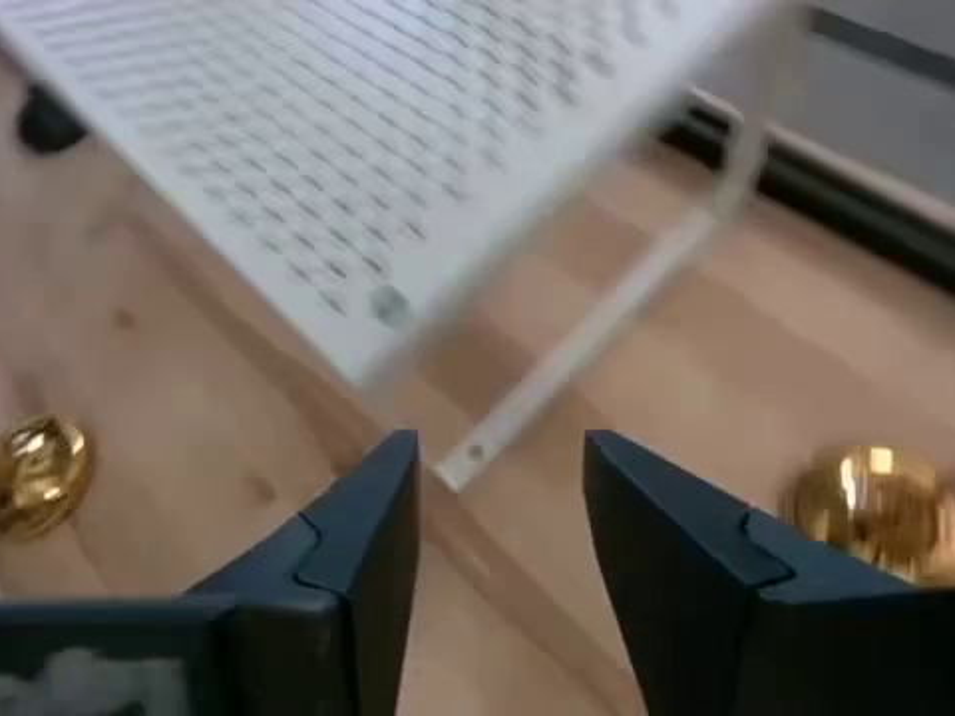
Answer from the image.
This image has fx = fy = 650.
**Question:** Estimate the sideways and vertical offset of the gold holder at (882,506) from the gripper's line of sight. Measure in mm.
**Answer:** right by 150 / down by 80

**Question:** What depth does the camera see the gold holder at (882,506) at? Measure in mm. Digits only.
**Answer:** 241

